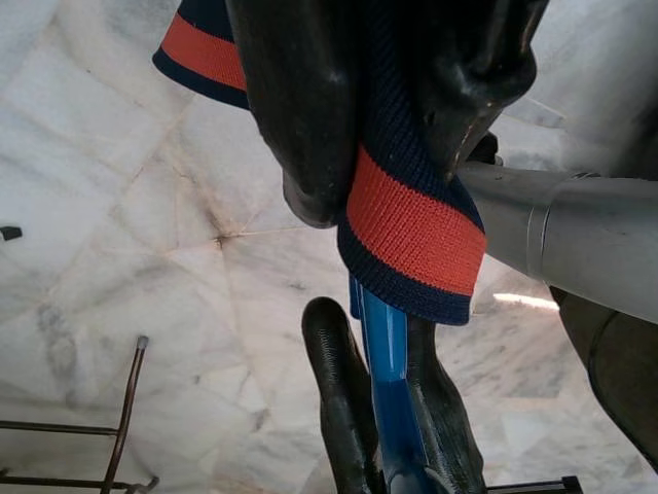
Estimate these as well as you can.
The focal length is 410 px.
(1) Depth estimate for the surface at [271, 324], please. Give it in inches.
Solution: 40.7
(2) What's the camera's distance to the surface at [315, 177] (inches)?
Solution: 2.5
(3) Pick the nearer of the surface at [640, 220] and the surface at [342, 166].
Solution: surface at [342, 166]
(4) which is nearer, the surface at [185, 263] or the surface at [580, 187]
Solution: surface at [580, 187]
